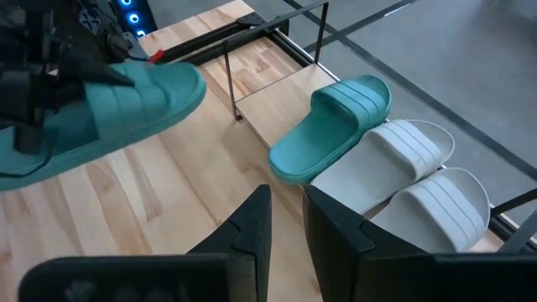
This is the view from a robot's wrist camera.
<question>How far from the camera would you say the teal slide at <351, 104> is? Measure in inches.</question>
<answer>16.6 in</answer>
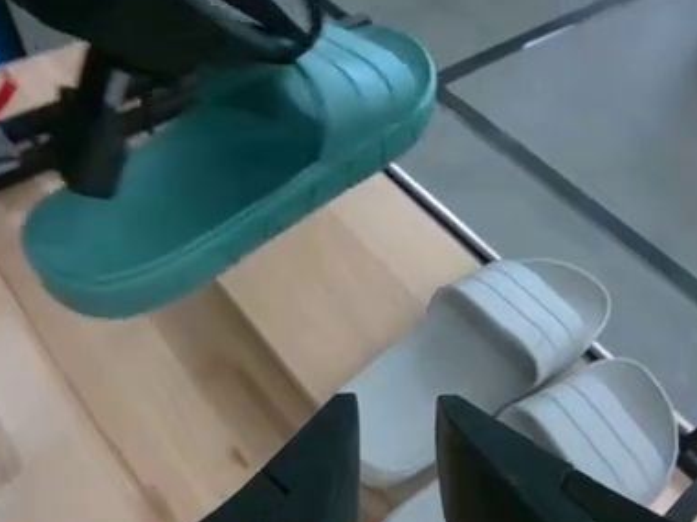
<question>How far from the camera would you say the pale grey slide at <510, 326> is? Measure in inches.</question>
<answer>16.4 in</answer>
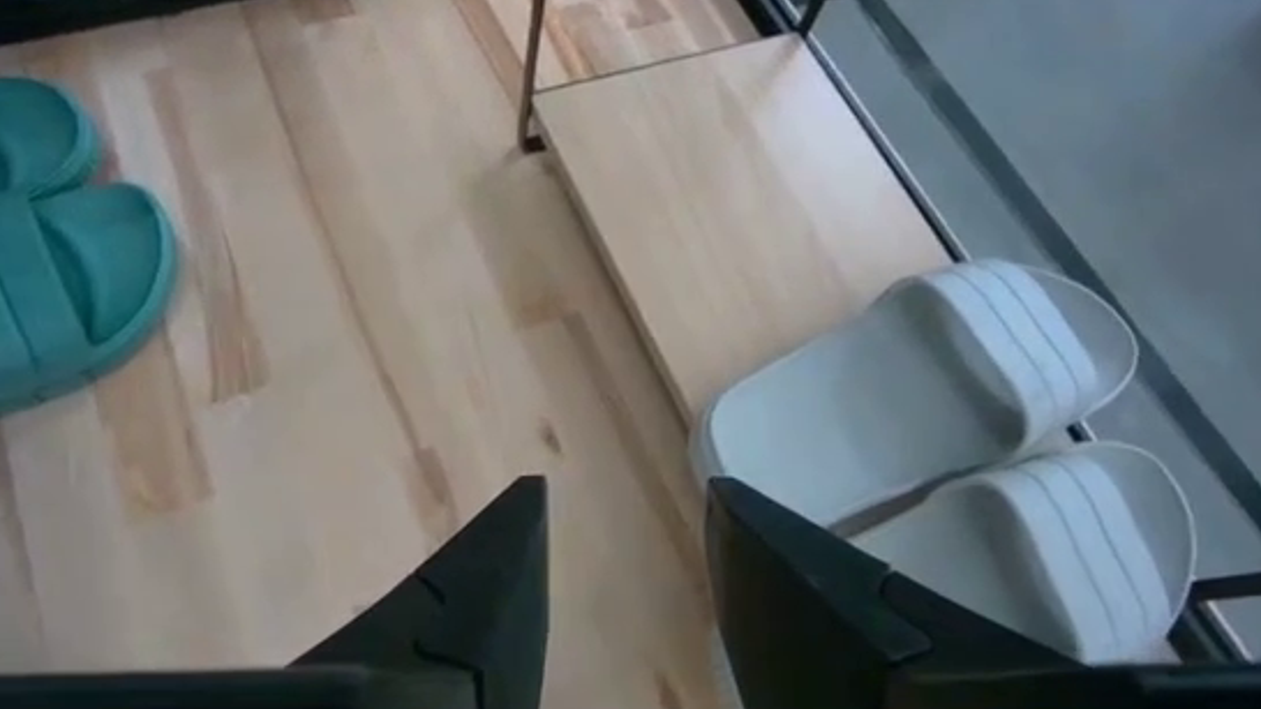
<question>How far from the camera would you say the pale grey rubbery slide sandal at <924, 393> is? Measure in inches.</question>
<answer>14.9 in</answer>
